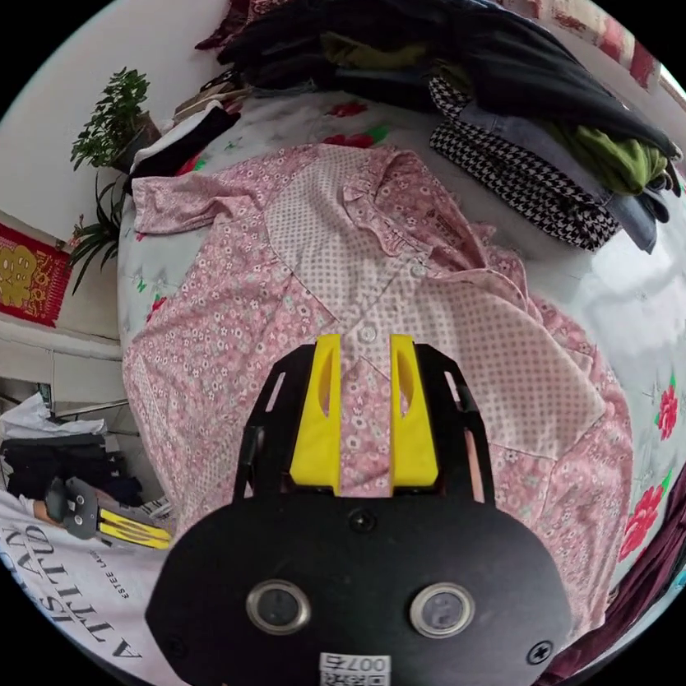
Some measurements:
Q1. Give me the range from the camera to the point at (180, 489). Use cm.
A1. 23.0

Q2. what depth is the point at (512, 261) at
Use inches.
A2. 6.4

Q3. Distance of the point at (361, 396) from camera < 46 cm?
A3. yes

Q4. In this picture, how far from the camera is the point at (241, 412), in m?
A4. 0.214

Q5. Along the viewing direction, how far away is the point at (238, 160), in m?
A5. 0.324

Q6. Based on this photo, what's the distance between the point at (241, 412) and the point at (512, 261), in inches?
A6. 11.5

